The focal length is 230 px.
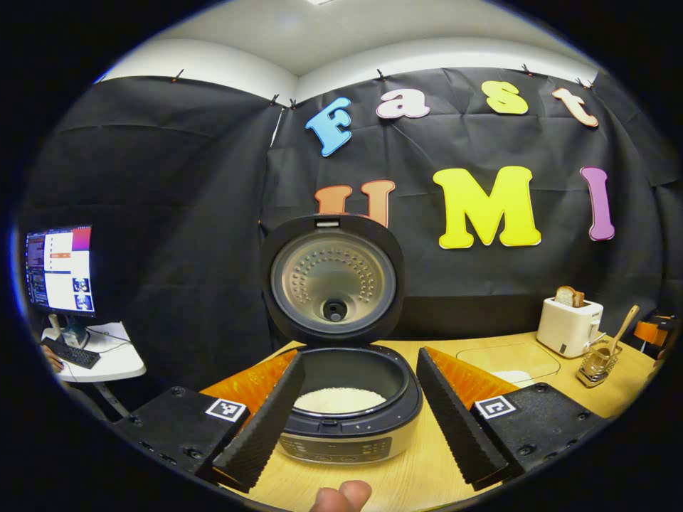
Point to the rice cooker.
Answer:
(335, 446)

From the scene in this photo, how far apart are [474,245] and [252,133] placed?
1118 millimetres

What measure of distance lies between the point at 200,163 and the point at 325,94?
72.9cm

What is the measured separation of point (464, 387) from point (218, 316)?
963 mm

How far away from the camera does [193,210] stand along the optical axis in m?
0.759

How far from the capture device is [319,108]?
90.6 centimetres

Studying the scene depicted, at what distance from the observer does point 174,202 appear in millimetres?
697

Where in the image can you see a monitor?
[60, 270]

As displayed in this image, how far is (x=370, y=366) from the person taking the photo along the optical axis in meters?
0.330

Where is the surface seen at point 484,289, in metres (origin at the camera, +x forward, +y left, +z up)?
(0.583, -0.433, -0.115)

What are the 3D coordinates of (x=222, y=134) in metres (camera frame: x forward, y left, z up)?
(0.786, 0.564, 0.629)

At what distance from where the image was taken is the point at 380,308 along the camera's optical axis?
355mm

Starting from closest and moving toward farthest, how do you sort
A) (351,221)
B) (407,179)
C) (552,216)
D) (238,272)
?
(351,221)
(552,216)
(407,179)
(238,272)

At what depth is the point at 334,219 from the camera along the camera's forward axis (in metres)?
0.298

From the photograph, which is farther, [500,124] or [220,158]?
[220,158]

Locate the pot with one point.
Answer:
(340,400)

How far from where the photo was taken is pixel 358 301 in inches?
14.18

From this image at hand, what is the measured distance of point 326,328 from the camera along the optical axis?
36.8 cm

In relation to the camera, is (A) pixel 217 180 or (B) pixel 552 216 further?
(A) pixel 217 180

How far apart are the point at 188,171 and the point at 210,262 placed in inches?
17.52
